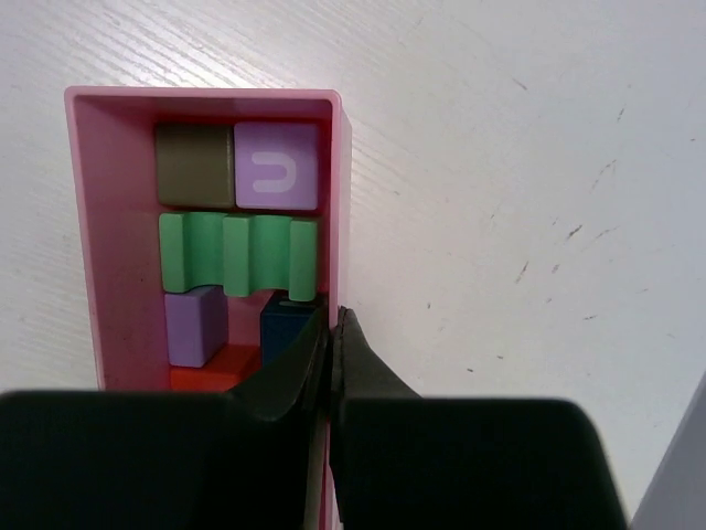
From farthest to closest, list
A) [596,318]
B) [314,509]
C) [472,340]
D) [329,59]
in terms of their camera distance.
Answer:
[596,318]
[472,340]
[329,59]
[314,509]

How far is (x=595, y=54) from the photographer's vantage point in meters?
0.259

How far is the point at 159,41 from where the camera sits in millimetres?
198

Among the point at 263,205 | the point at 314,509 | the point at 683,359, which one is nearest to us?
the point at 314,509

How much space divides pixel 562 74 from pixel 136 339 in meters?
0.266

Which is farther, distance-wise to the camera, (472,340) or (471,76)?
(472,340)

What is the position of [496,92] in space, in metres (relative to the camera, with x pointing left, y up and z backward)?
(-0.082, 0.103, -0.246)

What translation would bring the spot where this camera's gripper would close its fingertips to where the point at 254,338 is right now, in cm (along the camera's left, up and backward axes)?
(3.7, -1.2, -3.9)

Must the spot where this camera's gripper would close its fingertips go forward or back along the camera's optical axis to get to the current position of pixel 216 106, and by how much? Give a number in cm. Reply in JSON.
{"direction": "back", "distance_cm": 2.6}

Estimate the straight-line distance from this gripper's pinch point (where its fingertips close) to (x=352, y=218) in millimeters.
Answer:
97

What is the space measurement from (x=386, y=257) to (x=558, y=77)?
0.150 m

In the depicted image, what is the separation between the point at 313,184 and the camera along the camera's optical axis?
0.149 meters

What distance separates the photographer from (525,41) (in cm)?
24.5

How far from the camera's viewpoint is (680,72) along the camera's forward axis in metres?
0.277

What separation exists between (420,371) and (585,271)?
12.8 cm

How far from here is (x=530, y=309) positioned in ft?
0.898

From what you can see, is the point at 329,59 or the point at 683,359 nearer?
the point at 329,59

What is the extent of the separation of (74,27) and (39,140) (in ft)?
0.172

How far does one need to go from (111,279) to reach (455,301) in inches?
7.31

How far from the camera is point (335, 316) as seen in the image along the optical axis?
129 mm

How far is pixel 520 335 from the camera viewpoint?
0.275m

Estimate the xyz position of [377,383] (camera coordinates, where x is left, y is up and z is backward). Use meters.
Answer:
(-0.005, -0.022, -0.084)

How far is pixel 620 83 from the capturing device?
0.266 metres

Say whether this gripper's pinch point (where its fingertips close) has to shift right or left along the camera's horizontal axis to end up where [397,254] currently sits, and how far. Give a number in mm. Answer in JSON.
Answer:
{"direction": "right", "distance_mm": 31}

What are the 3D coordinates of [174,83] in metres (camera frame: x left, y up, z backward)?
(0.084, 0.089, -0.202)

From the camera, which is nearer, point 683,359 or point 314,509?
point 314,509

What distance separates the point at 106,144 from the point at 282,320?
0.081 metres
